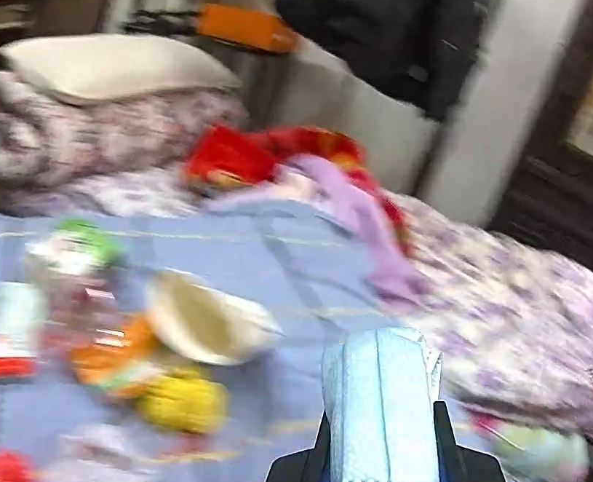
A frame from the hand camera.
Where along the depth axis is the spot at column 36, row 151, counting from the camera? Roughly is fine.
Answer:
Its depth is about 89 centimeters.
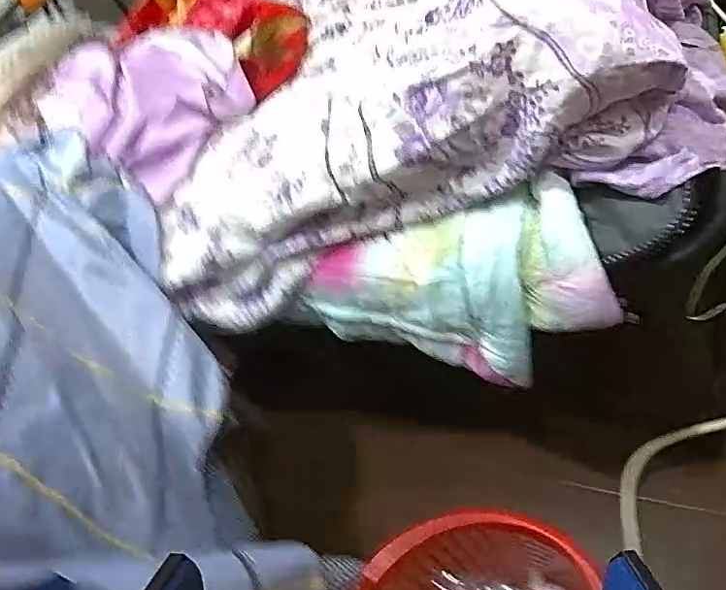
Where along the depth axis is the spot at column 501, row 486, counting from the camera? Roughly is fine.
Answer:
Its depth is about 60 centimeters.
